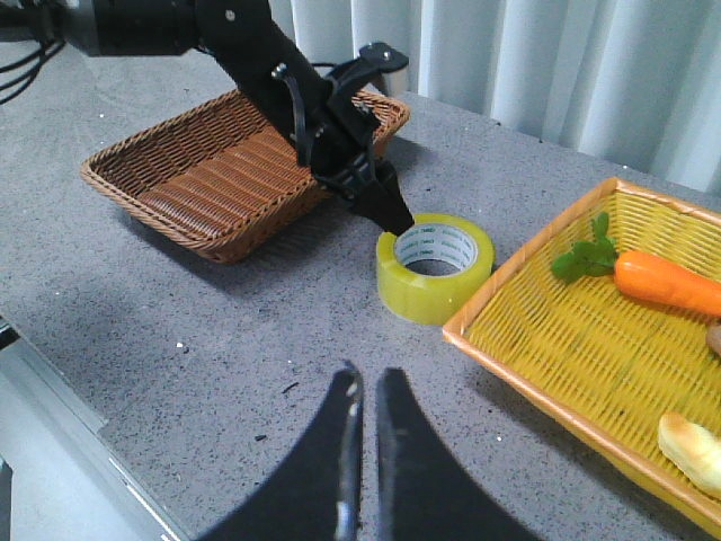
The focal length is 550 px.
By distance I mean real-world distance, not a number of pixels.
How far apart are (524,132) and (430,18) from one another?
20.8 cm

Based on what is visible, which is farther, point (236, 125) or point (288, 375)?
point (236, 125)

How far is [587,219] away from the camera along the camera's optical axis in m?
0.54

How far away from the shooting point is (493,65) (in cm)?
77.4

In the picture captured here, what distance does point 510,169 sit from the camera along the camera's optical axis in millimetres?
698

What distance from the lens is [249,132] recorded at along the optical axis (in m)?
0.76

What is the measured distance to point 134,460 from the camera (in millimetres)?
423

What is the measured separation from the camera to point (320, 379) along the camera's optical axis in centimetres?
47.2

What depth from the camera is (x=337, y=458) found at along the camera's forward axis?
79 millimetres

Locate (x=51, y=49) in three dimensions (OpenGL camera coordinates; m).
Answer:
(-0.218, 0.145, -0.386)

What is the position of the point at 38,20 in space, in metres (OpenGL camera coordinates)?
(-0.202, 0.147, -0.344)

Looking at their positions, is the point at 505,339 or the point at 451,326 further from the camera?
the point at 505,339

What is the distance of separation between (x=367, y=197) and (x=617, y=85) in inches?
15.76

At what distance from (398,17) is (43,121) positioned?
557 millimetres

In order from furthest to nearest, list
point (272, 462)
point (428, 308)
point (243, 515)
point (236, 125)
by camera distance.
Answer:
point (236, 125)
point (428, 308)
point (272, 462)
point (243, 515)

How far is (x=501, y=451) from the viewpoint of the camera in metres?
0.42

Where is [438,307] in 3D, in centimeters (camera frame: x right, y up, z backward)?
(6.7, -4.4, -50.0)

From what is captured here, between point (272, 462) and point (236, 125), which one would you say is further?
point (236, 125)

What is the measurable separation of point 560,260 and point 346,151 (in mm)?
220

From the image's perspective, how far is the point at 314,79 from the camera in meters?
0.42

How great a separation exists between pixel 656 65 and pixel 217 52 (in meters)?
0.51

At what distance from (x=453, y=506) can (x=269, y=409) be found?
404mm

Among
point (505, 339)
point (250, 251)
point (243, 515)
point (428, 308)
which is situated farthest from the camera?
point (250, 251)
